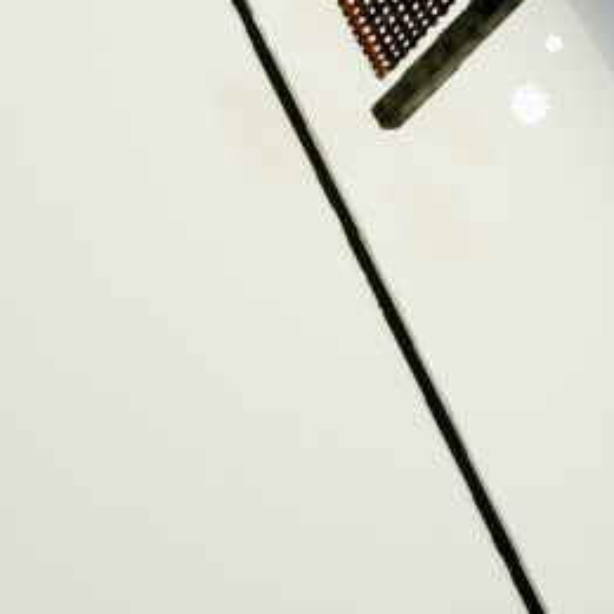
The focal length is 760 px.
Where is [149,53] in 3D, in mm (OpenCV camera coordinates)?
(-879, -1512, 4680)

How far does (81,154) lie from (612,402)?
153 inches

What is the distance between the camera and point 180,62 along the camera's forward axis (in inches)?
188

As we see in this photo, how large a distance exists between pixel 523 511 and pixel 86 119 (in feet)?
10.5

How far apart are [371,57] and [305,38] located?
56 centimetres

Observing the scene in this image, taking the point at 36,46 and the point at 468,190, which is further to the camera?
the point at 468,190

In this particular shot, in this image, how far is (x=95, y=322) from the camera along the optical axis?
3.65m

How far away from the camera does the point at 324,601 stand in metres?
3.55

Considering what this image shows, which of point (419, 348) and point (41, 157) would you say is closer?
point (41, 157)

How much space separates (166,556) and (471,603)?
167 centimetres

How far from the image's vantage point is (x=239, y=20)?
5.29 m

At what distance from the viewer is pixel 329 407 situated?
4.10 m

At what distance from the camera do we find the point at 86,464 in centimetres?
332

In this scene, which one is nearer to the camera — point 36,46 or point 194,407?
point 194,407

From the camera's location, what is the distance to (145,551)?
129 inches

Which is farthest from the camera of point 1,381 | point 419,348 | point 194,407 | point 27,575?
point 419,348

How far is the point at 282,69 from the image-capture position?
17.4ft

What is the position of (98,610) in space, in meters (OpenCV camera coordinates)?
(-0.74, 1.13, 3.09)

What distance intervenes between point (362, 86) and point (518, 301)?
193 cm

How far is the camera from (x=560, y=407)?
4.93m

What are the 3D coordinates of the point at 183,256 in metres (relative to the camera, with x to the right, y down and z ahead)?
(-0.59, -0.27, 4.08)

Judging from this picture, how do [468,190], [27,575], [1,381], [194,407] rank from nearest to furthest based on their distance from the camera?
[27,575]
[1,381]
[194,407]
[468,190]

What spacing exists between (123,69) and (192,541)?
8.66ft
